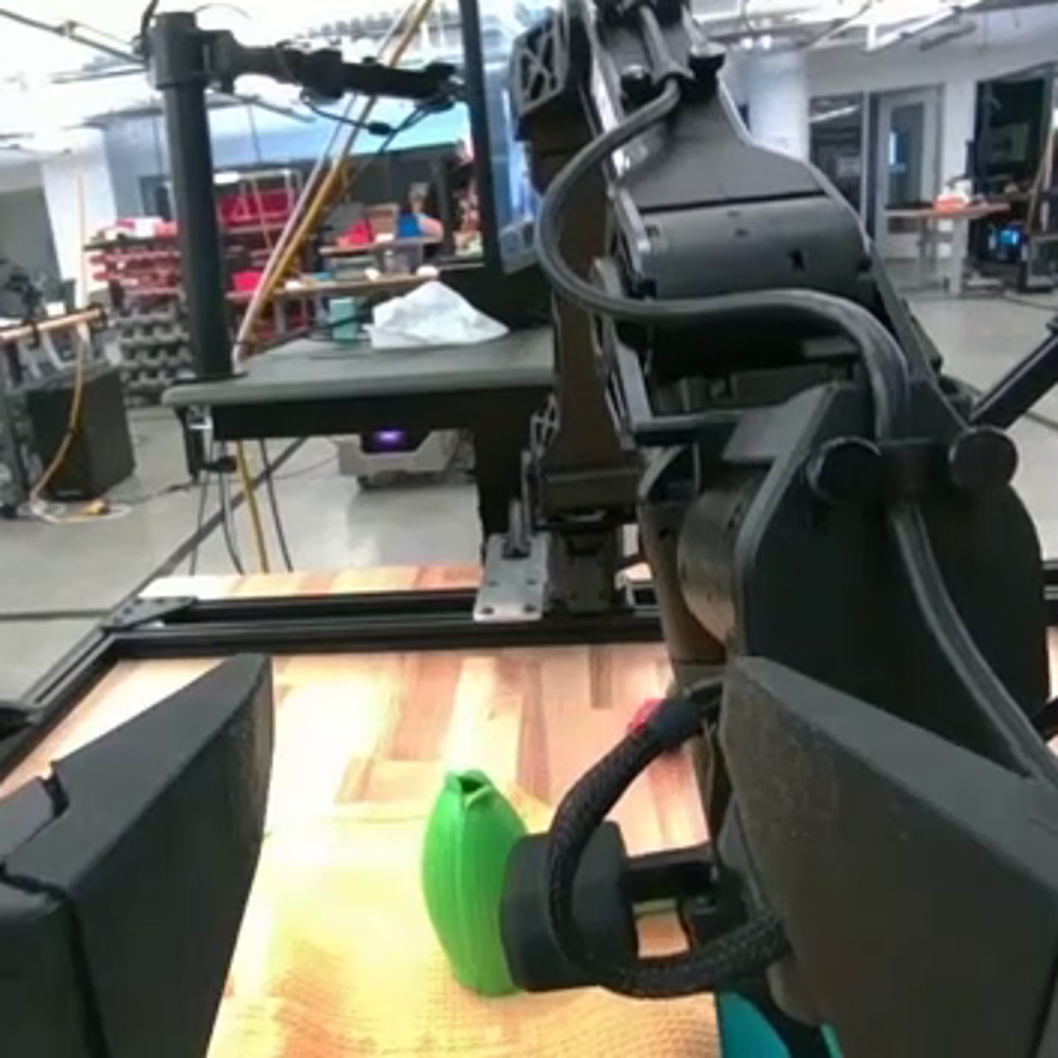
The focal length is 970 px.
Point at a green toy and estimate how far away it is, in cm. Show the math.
Pixel: (475, 828)
Endpoints: (464, 983), (479, 774)
Span in the image = sqrt((479 - 464)^2 + (983 - 774)^2) = 210 px
Physical span: about 8.7 cm
Distance = focal length * physical span / span in the image = 970 * 8.7 / 210 = 40.2 cm
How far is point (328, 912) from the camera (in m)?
0.456
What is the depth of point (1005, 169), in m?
4.731
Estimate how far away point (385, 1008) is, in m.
0.396
